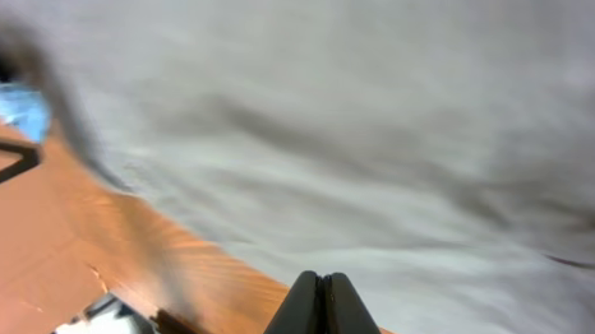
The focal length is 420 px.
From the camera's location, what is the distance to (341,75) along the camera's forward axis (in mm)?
193

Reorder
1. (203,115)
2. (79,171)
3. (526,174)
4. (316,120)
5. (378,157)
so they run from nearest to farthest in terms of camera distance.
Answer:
(526,174) < (378,157) < (316,120) < (203,115) < (79,171)

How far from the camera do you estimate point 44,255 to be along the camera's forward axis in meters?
0.950

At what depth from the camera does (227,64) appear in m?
0.257

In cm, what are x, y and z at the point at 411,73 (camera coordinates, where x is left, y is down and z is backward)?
(-4.7, -3.8, -16.4)

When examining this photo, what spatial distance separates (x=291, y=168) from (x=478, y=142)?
12.3 cm

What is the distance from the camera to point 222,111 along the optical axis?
11.23 inches

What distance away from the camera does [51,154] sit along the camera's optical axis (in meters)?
0.812

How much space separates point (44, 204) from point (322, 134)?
931mm

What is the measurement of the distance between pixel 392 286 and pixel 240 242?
156mm

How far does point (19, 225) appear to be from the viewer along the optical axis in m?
0.925

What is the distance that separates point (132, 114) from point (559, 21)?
348mm

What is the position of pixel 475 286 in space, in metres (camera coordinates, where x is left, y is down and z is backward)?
(-0.082, 0.055, -0.188)

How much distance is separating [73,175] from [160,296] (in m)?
0.277

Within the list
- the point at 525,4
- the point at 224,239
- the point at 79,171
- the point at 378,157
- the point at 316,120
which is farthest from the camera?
the point at 79,171

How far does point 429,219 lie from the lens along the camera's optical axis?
191 mm

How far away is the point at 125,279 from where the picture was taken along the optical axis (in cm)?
79.4

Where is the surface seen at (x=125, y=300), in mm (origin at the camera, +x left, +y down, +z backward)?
(350, 272, -884)

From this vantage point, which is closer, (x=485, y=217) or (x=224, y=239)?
(x=485, y=217)

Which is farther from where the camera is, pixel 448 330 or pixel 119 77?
pixel 119 77

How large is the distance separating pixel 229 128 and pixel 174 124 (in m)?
0.072

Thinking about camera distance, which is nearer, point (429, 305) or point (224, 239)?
point (429, 305)

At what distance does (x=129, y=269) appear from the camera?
72.8cm
